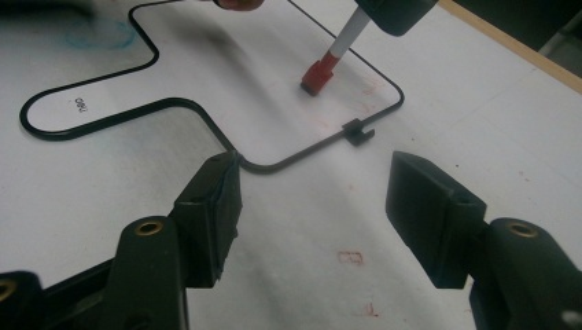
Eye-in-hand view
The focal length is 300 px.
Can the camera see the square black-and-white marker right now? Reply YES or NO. NO.
Tell me the distance from the viewpoint to point [444, 21]. 369 millimeters.
how far is it point [120, 211] to point [115, 217] 4 millimeters.
